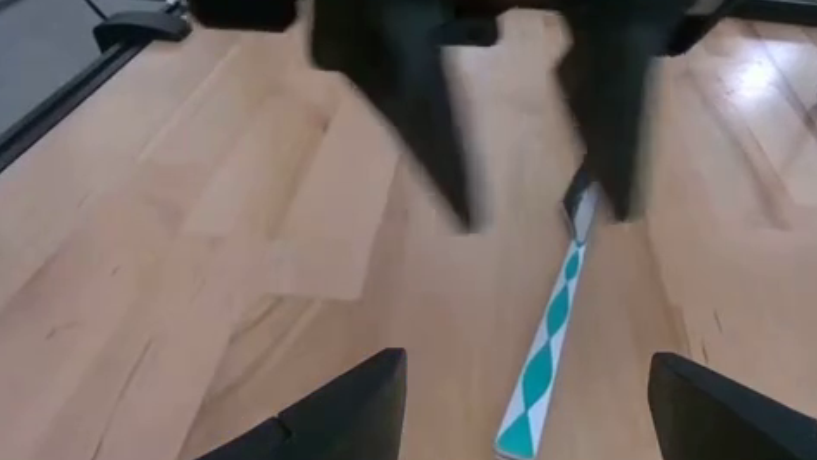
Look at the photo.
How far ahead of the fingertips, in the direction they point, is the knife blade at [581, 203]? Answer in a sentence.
The approach-axis offset between the TCP and the knife blade at [581, 203] is 0.206m.
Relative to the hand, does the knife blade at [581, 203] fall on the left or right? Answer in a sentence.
To reach the knife blade at [581, 203], the hand has to go right.
